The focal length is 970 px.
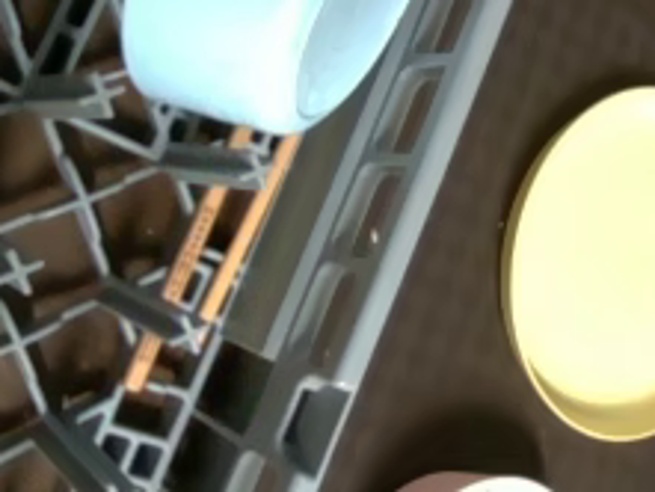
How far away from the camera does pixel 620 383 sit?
50.8 centimetres

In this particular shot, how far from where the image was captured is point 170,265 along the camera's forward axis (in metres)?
0.375

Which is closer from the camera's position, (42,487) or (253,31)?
(253,31)

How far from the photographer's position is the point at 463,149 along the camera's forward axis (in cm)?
44.6

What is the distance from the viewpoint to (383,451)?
17.48 inches

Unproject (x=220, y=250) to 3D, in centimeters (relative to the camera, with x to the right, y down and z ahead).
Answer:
(-4.0, 0.1, 38.2)

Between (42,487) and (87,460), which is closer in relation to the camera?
(87,460)

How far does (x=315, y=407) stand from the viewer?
13.01 inches

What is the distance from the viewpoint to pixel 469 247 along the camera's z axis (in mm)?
455

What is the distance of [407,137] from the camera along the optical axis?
35.4cm

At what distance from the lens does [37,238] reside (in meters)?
0.362

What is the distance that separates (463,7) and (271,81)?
0.096 meters

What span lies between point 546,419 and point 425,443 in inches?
3.00

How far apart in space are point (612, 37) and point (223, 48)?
0.895ft

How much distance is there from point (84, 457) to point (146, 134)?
0.385ft

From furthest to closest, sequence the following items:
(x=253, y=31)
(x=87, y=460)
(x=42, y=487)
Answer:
(x=42, y=487) > (x=87, y=460) > (x=253, y=31)

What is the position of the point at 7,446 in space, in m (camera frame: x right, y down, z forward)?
(-0.112, 0.071, 0.363)

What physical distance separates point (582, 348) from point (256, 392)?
202mm

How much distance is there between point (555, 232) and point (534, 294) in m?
0.033

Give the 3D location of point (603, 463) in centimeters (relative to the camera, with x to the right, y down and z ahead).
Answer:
(15.0, 11.8, 51.3)

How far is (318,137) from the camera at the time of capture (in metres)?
0.384

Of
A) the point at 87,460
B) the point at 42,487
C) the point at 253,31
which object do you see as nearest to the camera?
the point at 253,31
